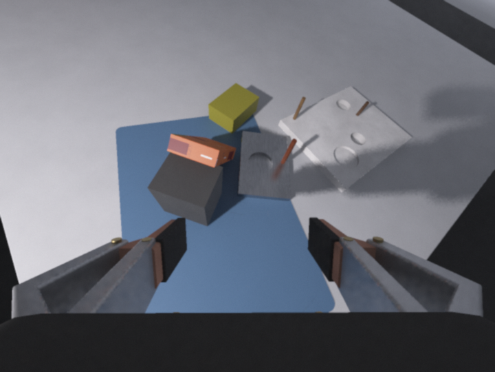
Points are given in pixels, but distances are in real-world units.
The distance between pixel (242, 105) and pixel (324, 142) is 15.0 centimetres.
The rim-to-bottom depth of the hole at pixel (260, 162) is 0.6 centimetres.
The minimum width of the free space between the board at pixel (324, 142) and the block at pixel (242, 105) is 4.9 centimetres.
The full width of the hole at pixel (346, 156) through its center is 4.4 centimetres.
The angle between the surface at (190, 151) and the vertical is 49 degrees.
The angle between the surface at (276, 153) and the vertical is 90 degrees.
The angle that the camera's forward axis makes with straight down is 28 degrees.
